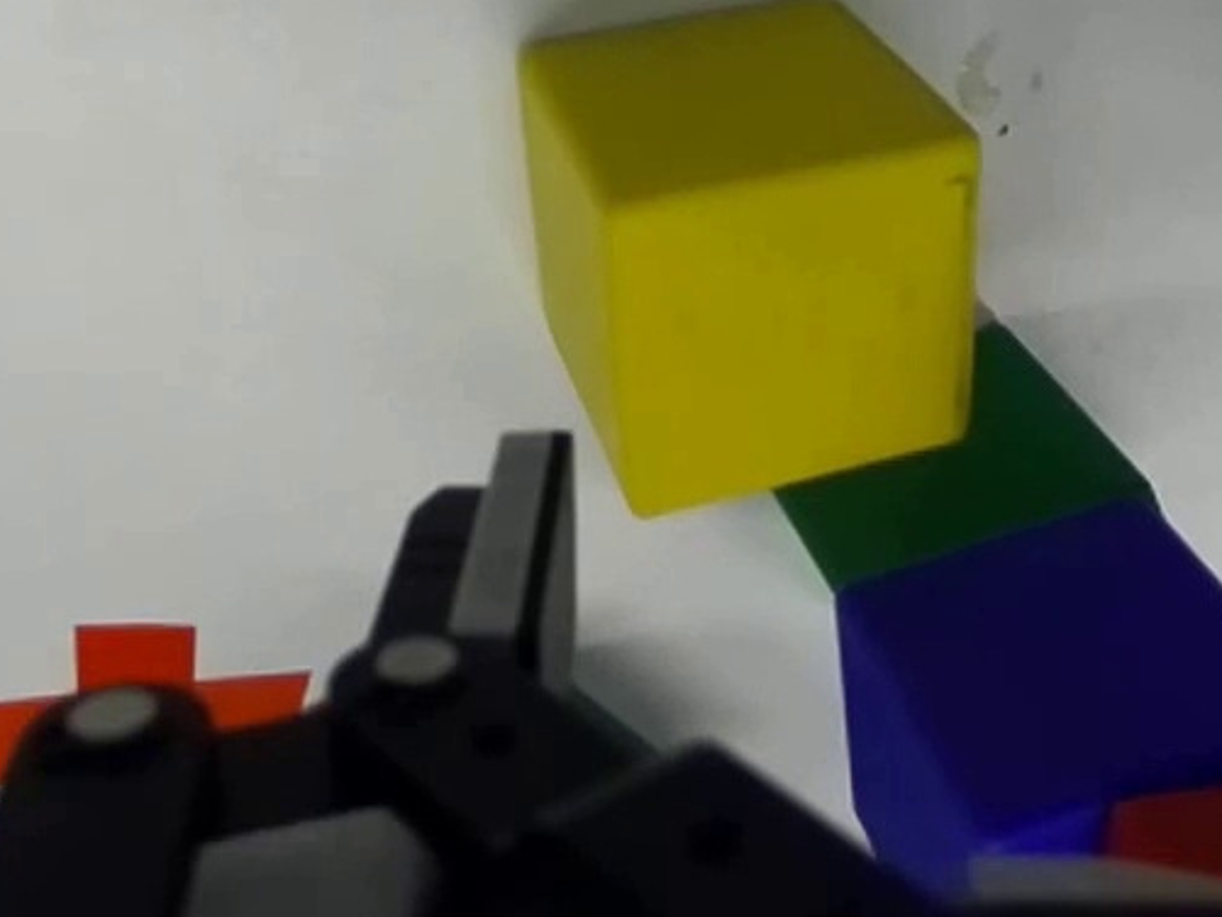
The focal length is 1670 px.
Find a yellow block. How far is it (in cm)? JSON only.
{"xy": [786, 313], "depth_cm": 21.4}
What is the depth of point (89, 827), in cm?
9.7
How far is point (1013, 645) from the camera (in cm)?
22.7
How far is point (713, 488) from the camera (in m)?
0.225
